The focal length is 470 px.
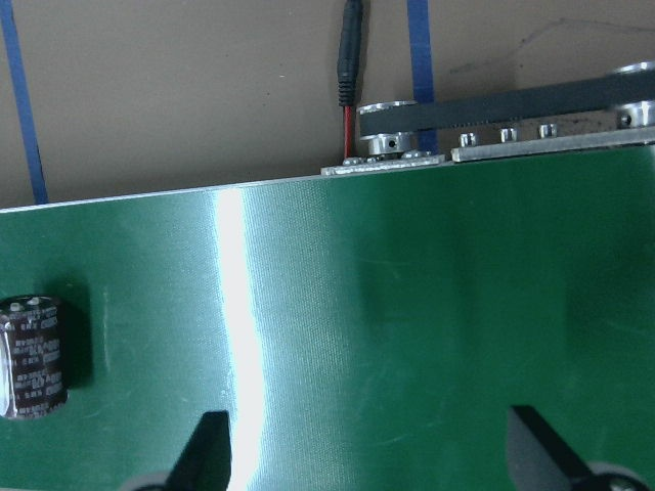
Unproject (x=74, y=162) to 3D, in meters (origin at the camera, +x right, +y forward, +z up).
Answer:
(-0.160, 0.292, 0.050)

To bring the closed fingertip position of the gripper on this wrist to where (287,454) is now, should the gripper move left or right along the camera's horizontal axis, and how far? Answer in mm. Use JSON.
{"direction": "left", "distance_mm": 32}

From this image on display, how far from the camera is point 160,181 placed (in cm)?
28.1

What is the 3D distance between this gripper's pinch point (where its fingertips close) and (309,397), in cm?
5.5

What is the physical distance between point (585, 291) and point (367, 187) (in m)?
0.091

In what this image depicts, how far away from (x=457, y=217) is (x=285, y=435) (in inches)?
4.90

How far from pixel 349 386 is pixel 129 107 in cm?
20.3

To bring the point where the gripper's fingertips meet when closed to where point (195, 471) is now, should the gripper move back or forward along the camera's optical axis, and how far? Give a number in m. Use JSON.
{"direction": "back", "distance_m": 0.048}

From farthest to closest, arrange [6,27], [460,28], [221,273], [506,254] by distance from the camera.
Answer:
[6,27], [460,28], [221,273], [506,254]

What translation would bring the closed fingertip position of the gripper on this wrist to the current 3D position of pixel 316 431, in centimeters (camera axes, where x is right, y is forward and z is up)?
(-1.8, 5.2, -2.4)

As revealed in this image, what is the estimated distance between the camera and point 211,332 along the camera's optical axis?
0.708ft

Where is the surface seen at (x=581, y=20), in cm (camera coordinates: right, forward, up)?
(11.6, 22.0, 10.4)

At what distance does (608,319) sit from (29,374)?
0.251 meters

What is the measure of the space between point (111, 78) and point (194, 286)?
0.490 ft

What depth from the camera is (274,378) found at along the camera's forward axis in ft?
0.696

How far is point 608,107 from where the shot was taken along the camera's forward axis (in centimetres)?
16.6

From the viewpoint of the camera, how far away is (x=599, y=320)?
177 millimetres

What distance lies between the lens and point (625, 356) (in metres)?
0.177

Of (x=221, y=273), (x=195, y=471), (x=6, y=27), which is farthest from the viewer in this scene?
(x=6, y=27)

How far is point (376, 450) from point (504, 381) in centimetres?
6.3

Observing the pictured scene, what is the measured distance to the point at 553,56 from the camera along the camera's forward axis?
0.739ft

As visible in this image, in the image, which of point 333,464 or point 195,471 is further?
point 333,464

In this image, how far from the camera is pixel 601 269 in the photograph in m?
0.174

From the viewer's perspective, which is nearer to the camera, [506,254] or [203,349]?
[506,254]

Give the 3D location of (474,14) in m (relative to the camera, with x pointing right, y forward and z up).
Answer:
(0.068, 0.230, 0.111)

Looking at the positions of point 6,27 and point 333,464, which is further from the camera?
point 6,27

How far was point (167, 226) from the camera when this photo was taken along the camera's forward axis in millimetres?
211
